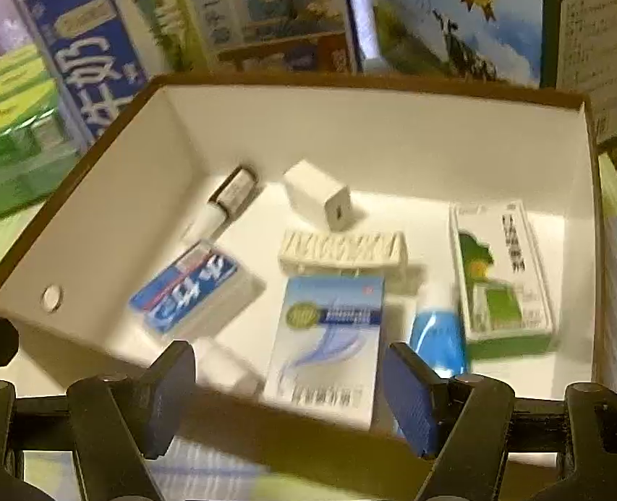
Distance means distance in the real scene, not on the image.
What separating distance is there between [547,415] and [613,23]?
0.366m

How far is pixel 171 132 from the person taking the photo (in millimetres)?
457

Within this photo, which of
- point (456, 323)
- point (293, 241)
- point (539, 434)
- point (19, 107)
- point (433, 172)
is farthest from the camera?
point (19, 107)

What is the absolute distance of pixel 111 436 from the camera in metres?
0.076

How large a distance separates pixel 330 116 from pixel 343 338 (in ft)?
0.568

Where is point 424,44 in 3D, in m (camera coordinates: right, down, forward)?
(0.112, -0.195, 0.482)

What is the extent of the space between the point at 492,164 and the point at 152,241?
0.935ft

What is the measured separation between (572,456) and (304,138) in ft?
1.249

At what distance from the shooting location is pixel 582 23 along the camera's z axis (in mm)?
321

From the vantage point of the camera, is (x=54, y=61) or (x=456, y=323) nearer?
(x=456, y=323)

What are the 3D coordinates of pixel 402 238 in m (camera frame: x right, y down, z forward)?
(0.063, -0.008, 0.358)

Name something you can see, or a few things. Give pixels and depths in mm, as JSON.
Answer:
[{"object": "blue tube", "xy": [439, 339], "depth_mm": 327}, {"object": "small dark bottle", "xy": [229, 194], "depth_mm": 453}, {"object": "white charger", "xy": [320, 198], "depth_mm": 403}, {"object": "green-white carton", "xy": [504, 277], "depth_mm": 336}, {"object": "pale blue carton", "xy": [334, 346], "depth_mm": 318}, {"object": "blue packet", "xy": [193, 296], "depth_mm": 374}]

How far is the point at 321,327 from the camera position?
328 mm

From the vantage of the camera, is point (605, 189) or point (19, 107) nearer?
point (605, 189)

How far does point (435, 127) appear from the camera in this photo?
375 millimetres

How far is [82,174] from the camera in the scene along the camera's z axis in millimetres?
365

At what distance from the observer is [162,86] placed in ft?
1.416

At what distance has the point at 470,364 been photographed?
0.329 m
